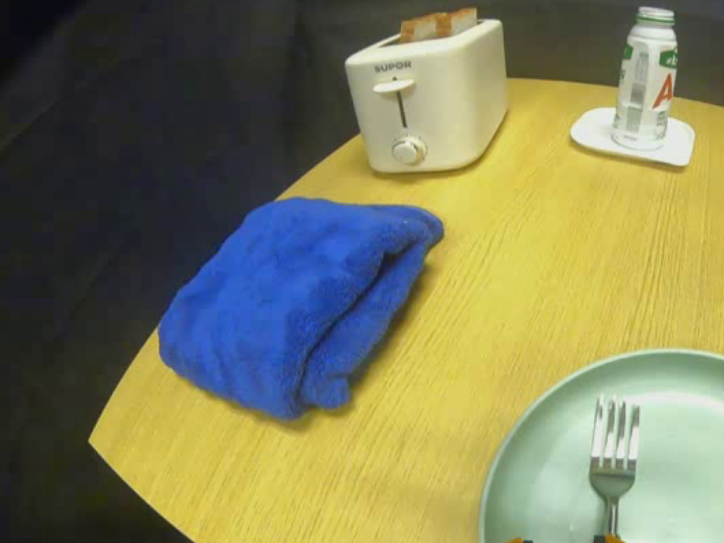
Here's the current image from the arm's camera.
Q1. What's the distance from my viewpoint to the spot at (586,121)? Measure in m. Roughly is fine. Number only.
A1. 0.45

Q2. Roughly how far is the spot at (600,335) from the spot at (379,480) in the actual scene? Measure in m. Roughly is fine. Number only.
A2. 0.17

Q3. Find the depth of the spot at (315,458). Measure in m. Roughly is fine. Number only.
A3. 0.24

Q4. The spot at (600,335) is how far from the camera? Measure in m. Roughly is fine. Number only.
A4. 0.24

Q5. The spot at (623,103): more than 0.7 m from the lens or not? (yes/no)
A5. no

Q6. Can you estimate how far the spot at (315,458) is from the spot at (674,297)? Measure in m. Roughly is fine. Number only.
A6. 0.26

